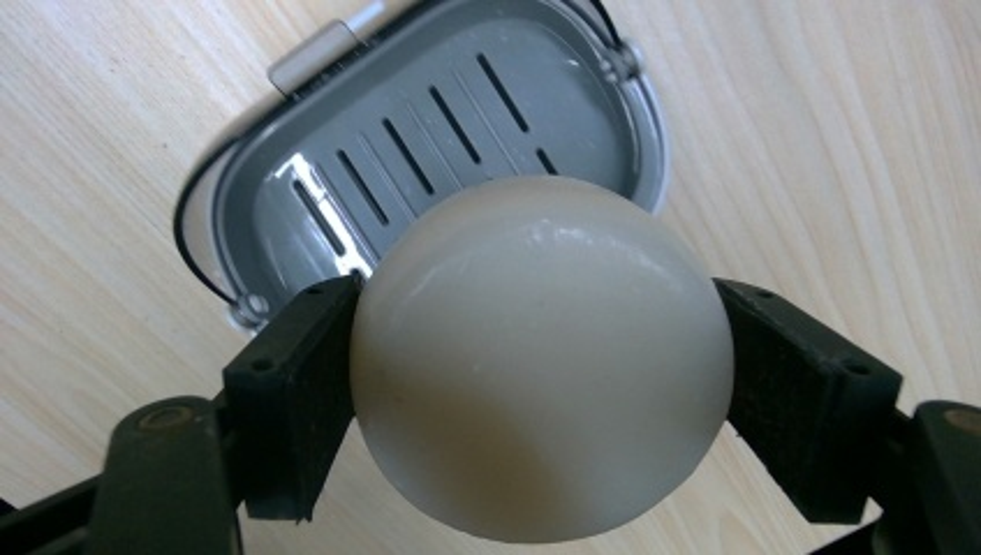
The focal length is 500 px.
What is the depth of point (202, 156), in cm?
16.8
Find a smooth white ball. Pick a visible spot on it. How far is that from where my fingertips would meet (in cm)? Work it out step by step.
Where the fingertips would meet: at (529, 306), depth ≈ 11.2 cm
Smooth white ball: at (542, 341), depth ≈ 7.6 cm
Ahead = object depth - fingertip depth = 7.6 - 11.2 = -3.6 cm
Right of the fingertips ≈ -0.1 cm
Down from the fingertips ≈ 0.3 cm
Straight-line distance = √(ahead² + right² + down²) = √((-3.6)² + (-0.1)² + 0.3²) = 3.6 cm
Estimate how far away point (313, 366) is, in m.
0.072
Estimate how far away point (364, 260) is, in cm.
16.1
